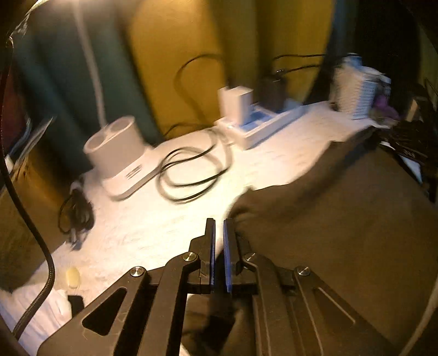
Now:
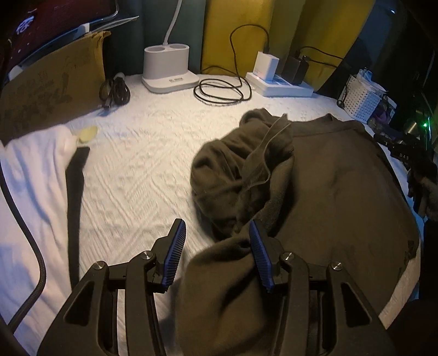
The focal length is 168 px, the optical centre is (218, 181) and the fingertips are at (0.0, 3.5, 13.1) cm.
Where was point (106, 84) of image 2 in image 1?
[62, 212]
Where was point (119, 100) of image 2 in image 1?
[84, 223]
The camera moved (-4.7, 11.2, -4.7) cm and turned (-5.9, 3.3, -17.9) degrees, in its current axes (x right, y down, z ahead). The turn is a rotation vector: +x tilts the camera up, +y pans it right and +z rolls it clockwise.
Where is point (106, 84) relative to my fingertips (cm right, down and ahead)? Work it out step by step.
Match in image 1: (62, 212)
Lens distortion: too large to triangulate
Estimated depth ≈ 18.5 cm
Right of the camera ≈ -17.4 cm
Down from the camera ≈ -15.1 cm
From the fingertips = (right, down, depth) − fingertips = (-17.4, -15.1, 18.5) − (0.0, 3.5, 13.1) = (-17.4, -18.6, 5.4) cm
Between the fingers? no
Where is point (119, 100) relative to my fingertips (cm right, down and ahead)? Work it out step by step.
Match in image 1: (84, 223)
Lens distortion: too large to triangulate
Estimated depth ≈ 21.4 cm
Right of the camera ≈ -15.9 cm
Down from the camera ≈ -13.1 cm
From the fingertips = (right, down, depth) − fingertips = (-15.9, -13.1, 21.4) − (0.0, 3.5, 13.1) = (-15.9, -16.6, 8.3) cm
Between the fingers? no
